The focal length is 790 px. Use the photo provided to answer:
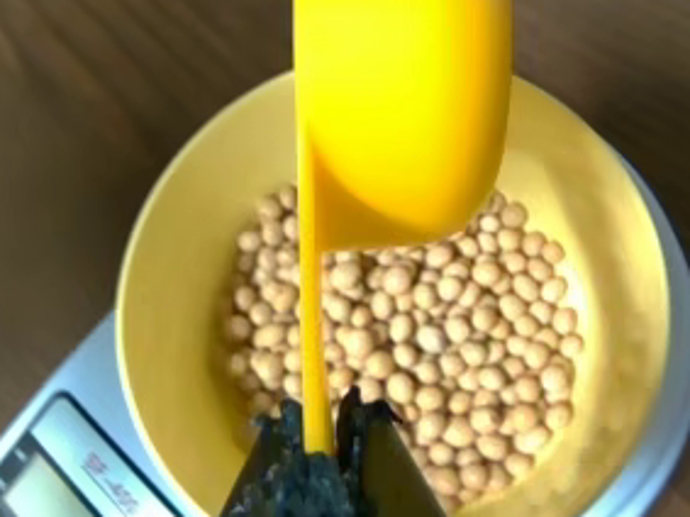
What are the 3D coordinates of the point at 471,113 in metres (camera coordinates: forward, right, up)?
(0.107, 0.017, 0.020)

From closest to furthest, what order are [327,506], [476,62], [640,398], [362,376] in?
1. [327,506]
2. [476,62]
3. [640,398]
4. [362,376]

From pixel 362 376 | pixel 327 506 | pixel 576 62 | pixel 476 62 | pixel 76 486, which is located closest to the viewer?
pixel 327 506

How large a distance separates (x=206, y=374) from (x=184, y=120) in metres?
0.129

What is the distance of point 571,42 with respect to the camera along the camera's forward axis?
279 millimetres

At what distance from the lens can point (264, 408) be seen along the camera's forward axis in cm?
20.2

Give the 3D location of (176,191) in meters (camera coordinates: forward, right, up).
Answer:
(0.193, -0.042, 0.017)

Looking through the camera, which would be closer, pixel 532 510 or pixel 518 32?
pixel 532 510

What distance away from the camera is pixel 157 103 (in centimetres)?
30.1

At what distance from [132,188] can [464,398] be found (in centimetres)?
15.4

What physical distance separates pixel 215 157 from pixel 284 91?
0.024 metres

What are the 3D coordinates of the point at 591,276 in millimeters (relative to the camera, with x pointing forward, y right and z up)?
(193, 59, -4)

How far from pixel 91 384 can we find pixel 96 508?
0.118 ft

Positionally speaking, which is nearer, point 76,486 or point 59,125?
point 76,486

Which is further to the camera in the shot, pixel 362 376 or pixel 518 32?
pixel 518 32

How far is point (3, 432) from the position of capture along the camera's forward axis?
0.265 m

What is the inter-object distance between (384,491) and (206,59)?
0.839 ft

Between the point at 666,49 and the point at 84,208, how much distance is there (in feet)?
0.705

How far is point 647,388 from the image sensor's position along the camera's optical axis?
0.157 meters

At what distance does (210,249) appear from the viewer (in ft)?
0.677

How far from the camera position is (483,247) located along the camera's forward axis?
0.674 feet

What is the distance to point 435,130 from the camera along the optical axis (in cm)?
10.7

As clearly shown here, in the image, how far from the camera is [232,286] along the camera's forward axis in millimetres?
211
